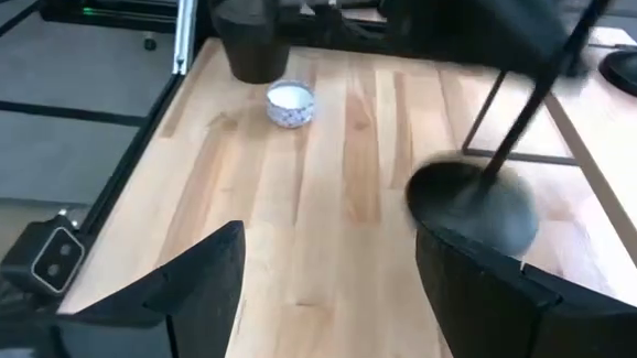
Camera-to-black plant pot at [254, 38] range?
=> 17.5 inches
What is the direct line distance between the black plant pot at [254, 38] and the spot at pixel [288, 162]?
=> 6.5 inches
Please tell me the depth of the spot at pixel [396, 337] as seen from the camera.
=> 11.8 inches
